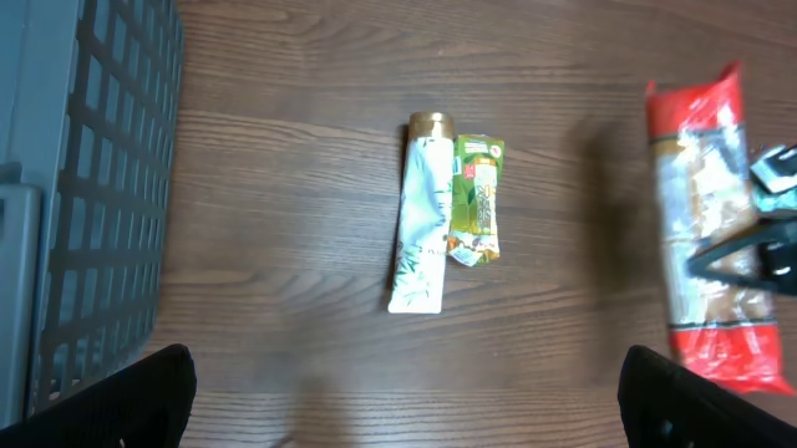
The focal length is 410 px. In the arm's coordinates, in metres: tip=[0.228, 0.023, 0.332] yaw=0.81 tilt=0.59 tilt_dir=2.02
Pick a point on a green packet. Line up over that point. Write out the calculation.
Green packet: at (477, 149)
Going straight down, the gripper lands at: (325, 284)
Gap right in the picture ~ 0.154 m
Gap up in the picture ~ 0.144 m
Picture right, in the arm's axes = (cos(yaw), sin(yaw)) = (cos(0.81), sin(0.81)) = (0.689, 0.724)
Picture up, in the arm's axes = (-sin(yaw), cos(yaw)) = (-0.724, 0.689)
Move = gap right * picture right + gap up * picture up = 0.154 * (0.689, 0.724) + 0.144 * (-0.724, 0.689) = (0.002, 0.211) m
Target = tip + move = (0.228, 0.023) + (0.002, 0.211) = (0.230, 0.234) m
Length of the move = sqrt(0.002**2 + 0.211**2) = 0.211 m
Lined up to begin with (within 0.02 m)? 0.211 >= 0.02, so no
